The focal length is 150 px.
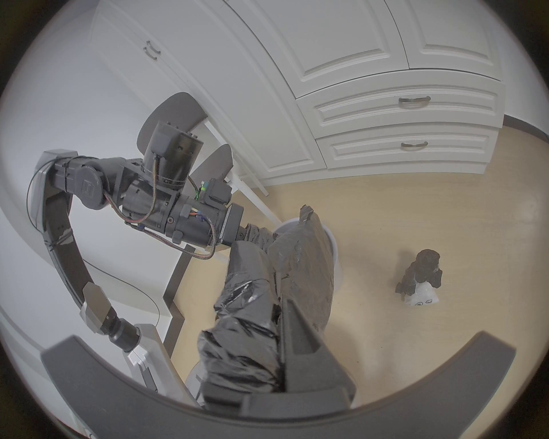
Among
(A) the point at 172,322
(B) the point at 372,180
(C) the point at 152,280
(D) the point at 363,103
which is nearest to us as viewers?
(D) the point at 363,103

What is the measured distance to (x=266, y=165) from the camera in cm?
84.1

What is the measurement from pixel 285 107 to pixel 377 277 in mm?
706

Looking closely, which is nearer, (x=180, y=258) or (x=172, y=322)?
(x=172, y=322)

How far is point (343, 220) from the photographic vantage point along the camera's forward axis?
1.986 ft

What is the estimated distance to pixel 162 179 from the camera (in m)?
0.134

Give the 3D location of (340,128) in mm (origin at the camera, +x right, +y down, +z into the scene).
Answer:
(255, -353, 486)

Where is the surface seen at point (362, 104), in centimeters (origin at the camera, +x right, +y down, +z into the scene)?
(29.5, -38.7, 37.0)

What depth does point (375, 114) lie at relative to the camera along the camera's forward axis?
1.250 feet

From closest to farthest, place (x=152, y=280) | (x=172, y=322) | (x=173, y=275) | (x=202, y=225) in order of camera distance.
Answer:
(x=202, y=225) < (x=172, y=322) < (x=152, y=280) < (x=173, y=275)

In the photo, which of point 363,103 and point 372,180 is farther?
point 372,180

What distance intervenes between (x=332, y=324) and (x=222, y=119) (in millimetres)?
986

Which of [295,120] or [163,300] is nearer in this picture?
[295,120]

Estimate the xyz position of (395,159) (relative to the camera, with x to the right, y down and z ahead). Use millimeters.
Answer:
(511, -259, 495)

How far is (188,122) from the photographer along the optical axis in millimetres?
559

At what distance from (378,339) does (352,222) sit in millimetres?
437

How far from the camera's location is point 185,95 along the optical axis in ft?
1.591

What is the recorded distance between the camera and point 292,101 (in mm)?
465

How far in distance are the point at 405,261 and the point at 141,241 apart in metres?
1.440

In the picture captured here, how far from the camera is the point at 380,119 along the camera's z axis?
1.268 ft

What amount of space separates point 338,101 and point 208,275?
112.1 centimetres

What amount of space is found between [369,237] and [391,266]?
0.137 meters

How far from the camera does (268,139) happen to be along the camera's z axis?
667mm
